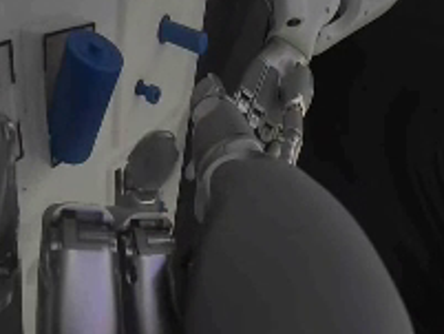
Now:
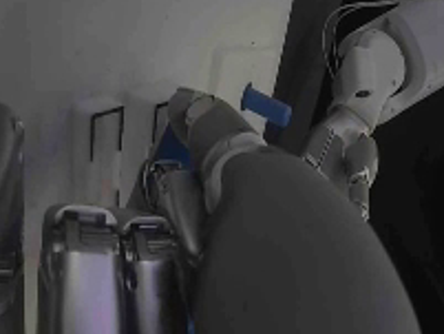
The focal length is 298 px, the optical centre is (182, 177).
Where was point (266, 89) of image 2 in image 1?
[187, 21]
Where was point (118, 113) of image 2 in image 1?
[7, 46]
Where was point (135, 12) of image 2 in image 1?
out of view
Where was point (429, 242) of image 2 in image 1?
[382, 174]
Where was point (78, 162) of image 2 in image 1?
out of view
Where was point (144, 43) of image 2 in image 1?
out of view
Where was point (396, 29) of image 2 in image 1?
out of view
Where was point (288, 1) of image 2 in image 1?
out of view
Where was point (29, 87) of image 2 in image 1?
out of view
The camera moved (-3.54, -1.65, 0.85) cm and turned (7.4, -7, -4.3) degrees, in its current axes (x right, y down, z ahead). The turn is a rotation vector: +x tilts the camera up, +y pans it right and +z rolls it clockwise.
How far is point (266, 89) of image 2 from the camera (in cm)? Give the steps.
Match in image 1: (187, 21)
Lens distortion: too large to triangulate
Estimated depth ≈ 32.7 cm
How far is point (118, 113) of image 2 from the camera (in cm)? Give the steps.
Match in image 1: (7, 46)
Lens distortion: too large to triangulate
Estimated depth ≈ 14.8 cm
